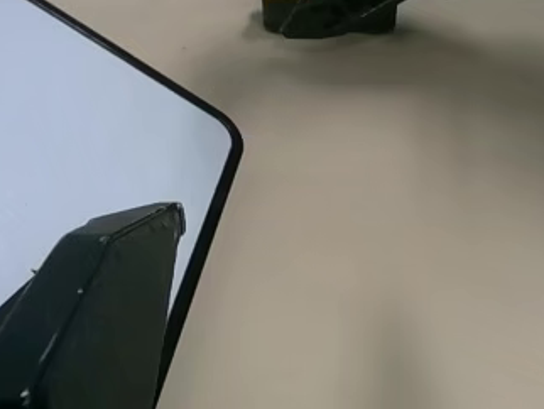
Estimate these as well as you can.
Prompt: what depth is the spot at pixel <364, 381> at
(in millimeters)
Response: 182 mm

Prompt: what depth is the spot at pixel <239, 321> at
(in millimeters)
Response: 202 mm

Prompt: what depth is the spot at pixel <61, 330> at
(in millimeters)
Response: 66 mm

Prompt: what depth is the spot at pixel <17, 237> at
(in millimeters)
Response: 171 mm

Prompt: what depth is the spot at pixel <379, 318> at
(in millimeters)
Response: 196 mm

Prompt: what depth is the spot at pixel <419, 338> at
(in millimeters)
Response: 189 mm

